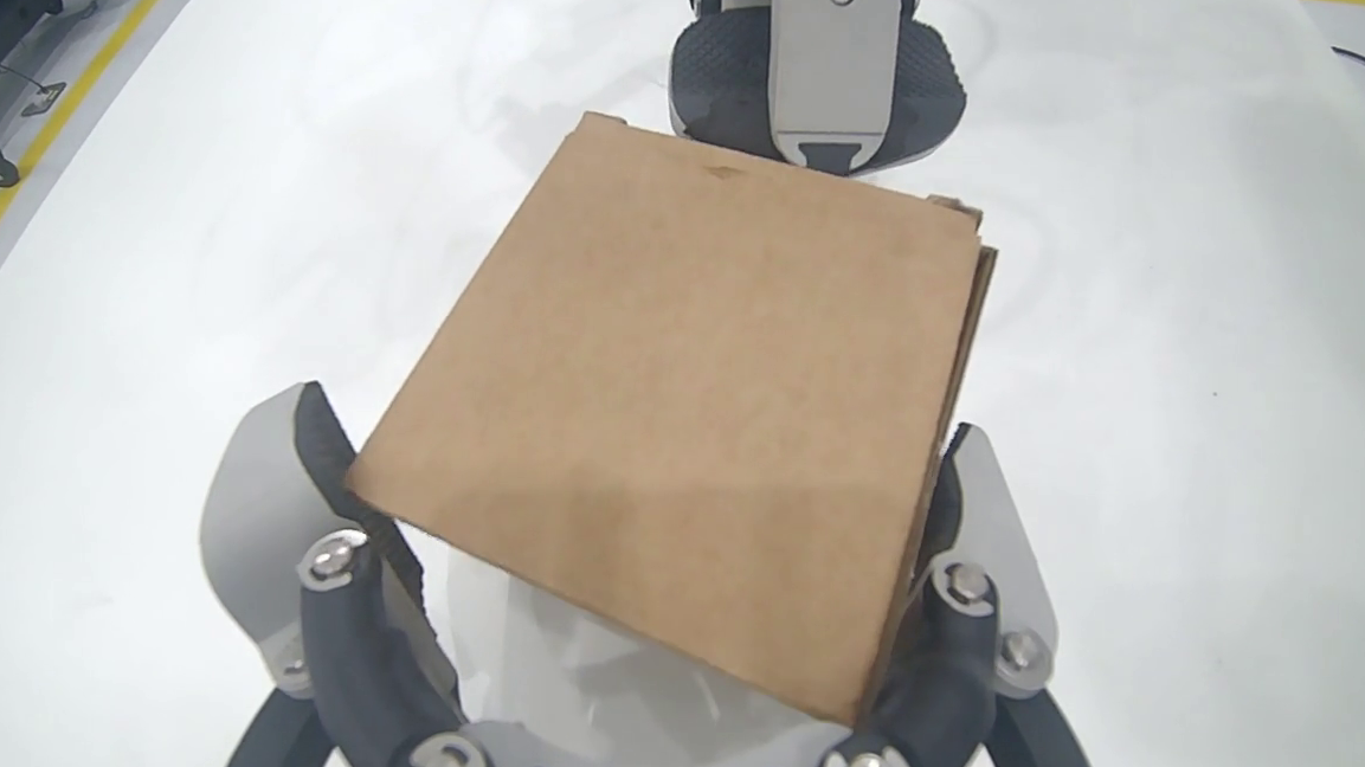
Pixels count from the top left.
Prompt: For a two-finger grasp, how wide is the carton @ (673,384)? No need to be exact.
Response: 3 in, roughly.

Prompt: Tell me how far into the scene the table @ (1125,359) sits, measured from the camera. No need to be exact.
Response: Roughly 7 in.

Prompt: What's the depth to the carton @ (673,384)? No need to be exact.
Response: Its depth is about 4 in.

Prompt: Quick check: how far is the carton @ (673,384) from the table @ (1125,359)? No need to be exact.
Response: The distance is about 6 in.

